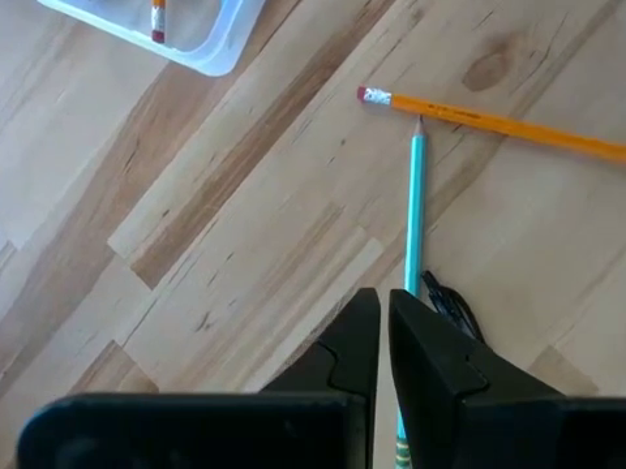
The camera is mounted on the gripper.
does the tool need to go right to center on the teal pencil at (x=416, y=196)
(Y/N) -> Y
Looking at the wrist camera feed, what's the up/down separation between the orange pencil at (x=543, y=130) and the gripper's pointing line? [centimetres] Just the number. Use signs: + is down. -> -3.4
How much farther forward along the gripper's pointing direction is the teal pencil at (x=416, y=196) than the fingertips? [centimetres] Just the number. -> 12.3
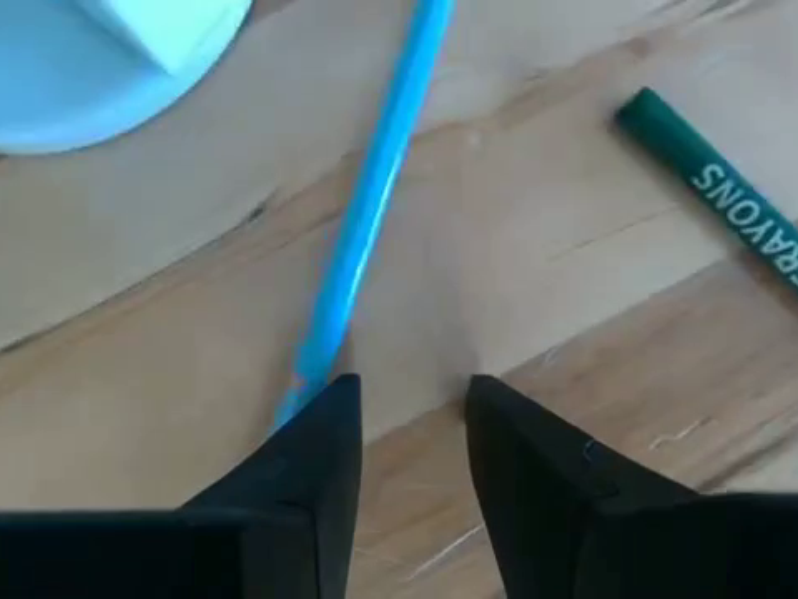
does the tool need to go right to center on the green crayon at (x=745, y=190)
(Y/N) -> Y
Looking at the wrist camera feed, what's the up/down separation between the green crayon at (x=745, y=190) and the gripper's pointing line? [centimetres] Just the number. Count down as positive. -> -3.8
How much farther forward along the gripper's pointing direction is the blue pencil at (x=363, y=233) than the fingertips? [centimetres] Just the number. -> 1.4
